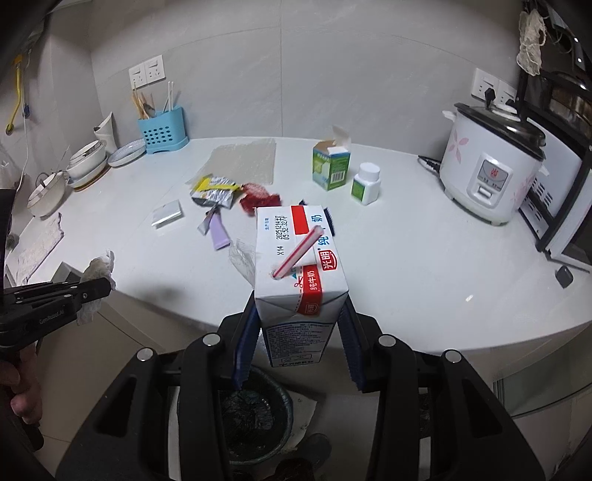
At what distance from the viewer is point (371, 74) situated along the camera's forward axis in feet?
1.442

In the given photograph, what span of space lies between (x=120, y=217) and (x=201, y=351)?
1.625 feet

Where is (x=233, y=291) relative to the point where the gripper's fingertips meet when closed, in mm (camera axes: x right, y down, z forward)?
(-89, 27, 151)

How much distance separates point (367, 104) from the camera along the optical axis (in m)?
0.501

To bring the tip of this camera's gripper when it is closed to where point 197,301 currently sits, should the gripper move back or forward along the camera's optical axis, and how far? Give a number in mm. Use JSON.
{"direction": "forward", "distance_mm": 138}

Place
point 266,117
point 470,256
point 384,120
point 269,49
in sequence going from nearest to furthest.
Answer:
point 470,256 → point 269,49 → point 384,120 → point 266,117

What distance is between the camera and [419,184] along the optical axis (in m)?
0.467

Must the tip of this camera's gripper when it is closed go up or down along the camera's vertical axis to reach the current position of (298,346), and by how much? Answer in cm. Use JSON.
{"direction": "down", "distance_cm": 2.5}

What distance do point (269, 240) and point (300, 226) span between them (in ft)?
0.061

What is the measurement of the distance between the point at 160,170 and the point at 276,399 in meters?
0.693

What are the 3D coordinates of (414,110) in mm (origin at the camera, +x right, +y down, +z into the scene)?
(299, -349, 480)

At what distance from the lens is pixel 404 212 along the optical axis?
39.4 cm

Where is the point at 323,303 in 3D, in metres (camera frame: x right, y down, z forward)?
(0.010, 0.027, 0.096)

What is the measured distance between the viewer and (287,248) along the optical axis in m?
0.106

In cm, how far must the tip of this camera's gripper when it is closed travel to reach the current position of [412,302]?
20.5

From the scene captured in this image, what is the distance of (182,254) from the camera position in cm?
31.9

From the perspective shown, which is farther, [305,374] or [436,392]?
[305,374]

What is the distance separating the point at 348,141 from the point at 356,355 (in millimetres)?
384

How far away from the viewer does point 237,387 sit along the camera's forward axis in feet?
0.200

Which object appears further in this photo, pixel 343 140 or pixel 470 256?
pixel 343 140

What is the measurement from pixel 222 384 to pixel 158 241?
35.7cm

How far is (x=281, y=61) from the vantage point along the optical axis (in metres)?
0.449

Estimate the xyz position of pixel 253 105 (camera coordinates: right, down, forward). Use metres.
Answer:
(-0.137, -0.384, 0.554)

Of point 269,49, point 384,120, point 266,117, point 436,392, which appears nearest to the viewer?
point 436,392

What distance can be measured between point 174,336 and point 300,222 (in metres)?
0.521

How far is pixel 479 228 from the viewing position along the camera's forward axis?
0.371 metres

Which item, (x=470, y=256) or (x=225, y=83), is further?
(x=225, y=83)
